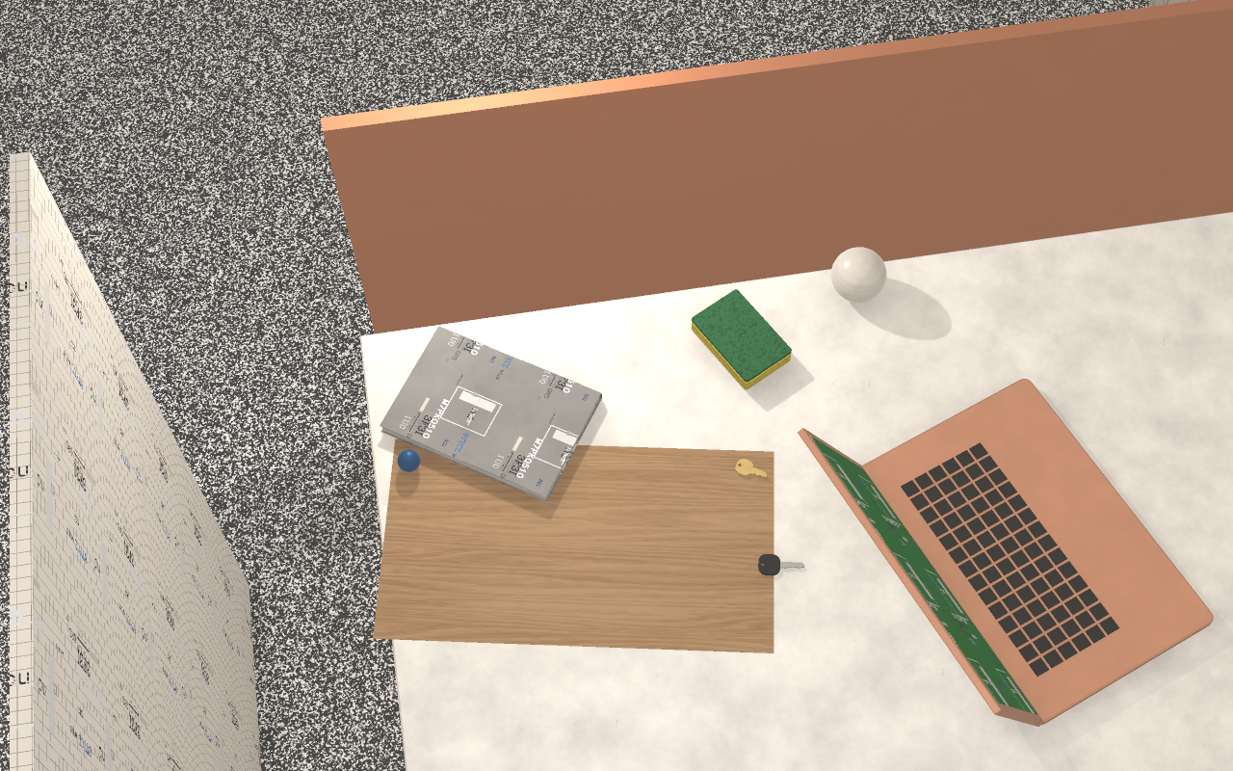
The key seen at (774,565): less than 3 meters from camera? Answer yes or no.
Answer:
yes
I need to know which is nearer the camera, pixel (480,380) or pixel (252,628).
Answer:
The closer one is pixel (480,380).
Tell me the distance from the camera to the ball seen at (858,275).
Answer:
Close to 2.15 meters.
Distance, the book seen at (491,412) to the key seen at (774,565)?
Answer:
approx 0.37 meters
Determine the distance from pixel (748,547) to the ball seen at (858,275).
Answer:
roughly 0.36 meters
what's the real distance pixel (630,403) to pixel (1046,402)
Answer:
Approximately 0.49 meters.
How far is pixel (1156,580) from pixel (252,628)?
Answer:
approx 1.40 meters
